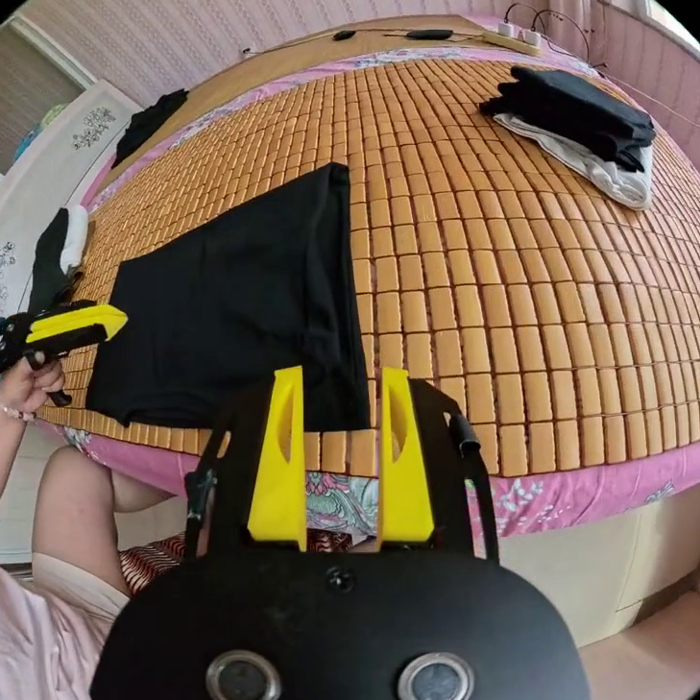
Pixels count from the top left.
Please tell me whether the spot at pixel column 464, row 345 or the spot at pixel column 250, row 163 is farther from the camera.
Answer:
spot at pixel column 250, row 163
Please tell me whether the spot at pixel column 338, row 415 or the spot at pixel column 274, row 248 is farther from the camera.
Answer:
spot at pixel column 274, row 248
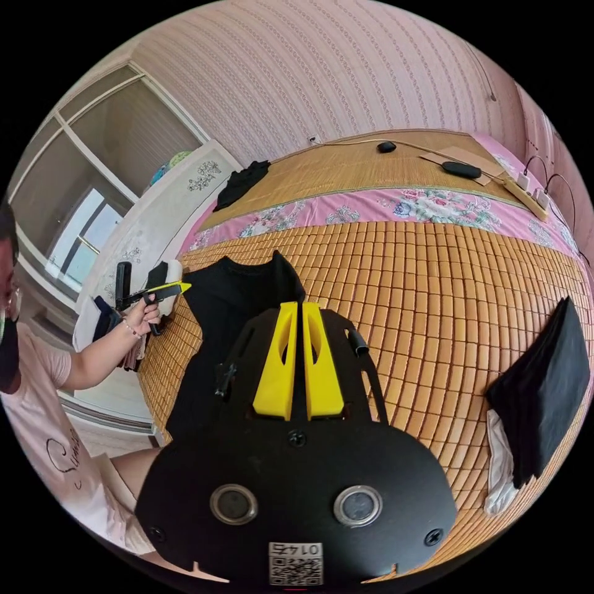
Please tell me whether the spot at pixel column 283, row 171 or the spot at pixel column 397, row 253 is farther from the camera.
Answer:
spot at pixel column 283, row 171
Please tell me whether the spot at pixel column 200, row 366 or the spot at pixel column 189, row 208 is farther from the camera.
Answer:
spot at pixel column 189, row 208
